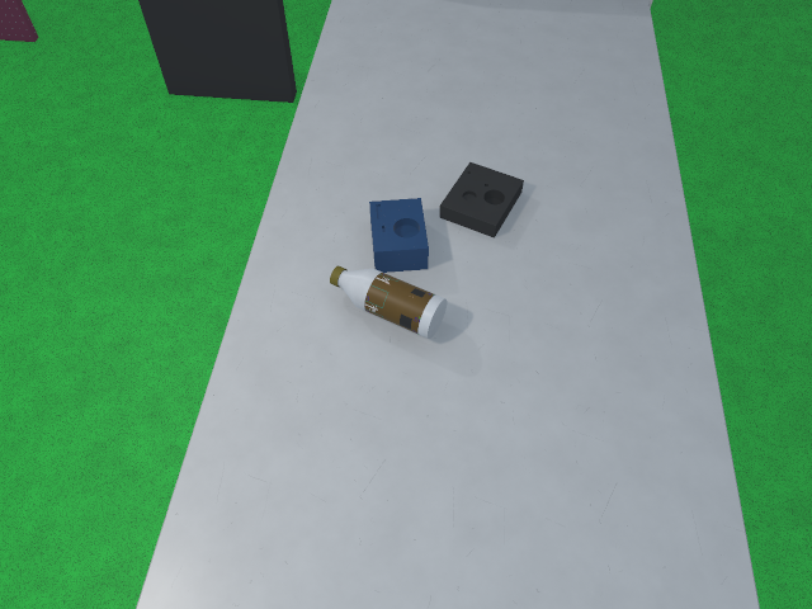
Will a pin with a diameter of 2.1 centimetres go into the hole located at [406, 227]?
yes

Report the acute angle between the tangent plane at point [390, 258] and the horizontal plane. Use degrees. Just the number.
90

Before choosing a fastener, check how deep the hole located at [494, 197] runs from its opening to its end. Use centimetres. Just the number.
1.9

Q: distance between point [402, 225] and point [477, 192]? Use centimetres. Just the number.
14.9

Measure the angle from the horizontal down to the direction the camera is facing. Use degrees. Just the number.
53

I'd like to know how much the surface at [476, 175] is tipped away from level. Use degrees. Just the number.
1

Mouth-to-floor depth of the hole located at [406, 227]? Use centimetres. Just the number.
1.6

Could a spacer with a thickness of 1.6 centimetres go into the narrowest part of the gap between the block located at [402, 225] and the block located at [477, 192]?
yes

